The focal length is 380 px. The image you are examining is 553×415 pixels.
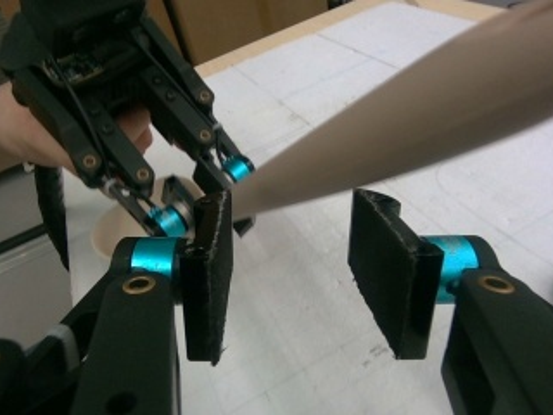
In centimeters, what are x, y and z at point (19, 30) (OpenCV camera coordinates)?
(-11.7, -8.1, 16.3)

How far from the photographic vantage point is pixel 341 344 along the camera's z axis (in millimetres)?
211

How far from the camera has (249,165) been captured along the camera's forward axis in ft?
0.628

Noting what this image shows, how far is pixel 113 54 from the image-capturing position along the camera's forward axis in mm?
175

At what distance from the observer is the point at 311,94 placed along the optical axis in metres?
0.413

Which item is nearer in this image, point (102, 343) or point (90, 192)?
point (102, 343)

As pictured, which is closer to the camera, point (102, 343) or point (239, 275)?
point (102, 343)

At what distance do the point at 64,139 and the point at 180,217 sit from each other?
0.197 ft

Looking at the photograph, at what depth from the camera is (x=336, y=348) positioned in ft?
0.688

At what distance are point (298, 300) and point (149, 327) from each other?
187mm

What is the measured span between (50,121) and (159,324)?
14.4 centimetres

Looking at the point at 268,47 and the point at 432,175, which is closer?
the point at 432,175

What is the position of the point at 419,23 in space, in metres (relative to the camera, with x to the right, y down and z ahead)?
(0.182, -0.236, 0.489)

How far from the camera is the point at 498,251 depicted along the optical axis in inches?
9.20

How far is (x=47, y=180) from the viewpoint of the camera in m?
0.330

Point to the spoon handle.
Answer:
[441, 113]

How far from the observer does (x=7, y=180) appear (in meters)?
1.691

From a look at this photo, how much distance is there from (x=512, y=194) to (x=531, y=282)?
0.071 meters
